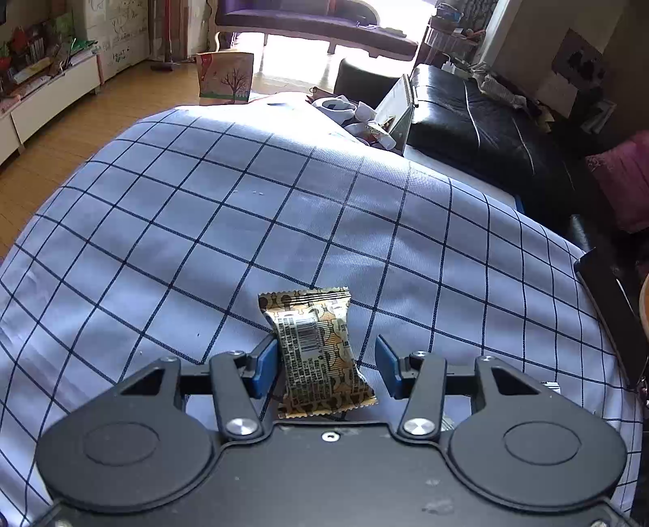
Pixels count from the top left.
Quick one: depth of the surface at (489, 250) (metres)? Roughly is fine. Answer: The surface at (489, 250) sits about 0.23 m away.
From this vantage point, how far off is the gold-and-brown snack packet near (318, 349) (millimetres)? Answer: The camera is 131 mm from the gold-and-brown snack packet near (318, 349).
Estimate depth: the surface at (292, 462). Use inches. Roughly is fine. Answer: 2 in or so.
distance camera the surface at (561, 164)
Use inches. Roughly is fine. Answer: I'd say 40 in.
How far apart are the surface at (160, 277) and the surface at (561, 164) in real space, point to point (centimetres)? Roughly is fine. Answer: approx 149 cm
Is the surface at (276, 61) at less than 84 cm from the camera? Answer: No
